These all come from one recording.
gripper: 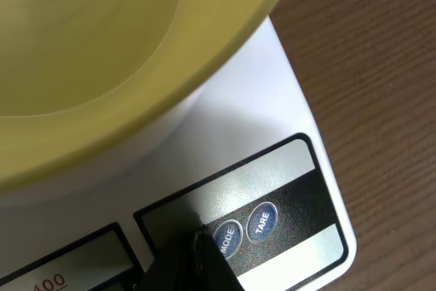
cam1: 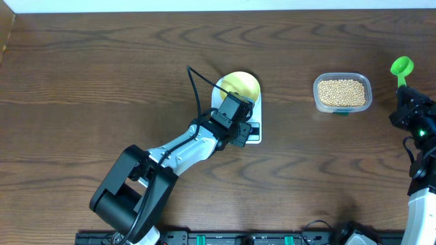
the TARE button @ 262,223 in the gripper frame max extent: 1.5 cm
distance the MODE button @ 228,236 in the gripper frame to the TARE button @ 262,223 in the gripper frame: 1.3 cm
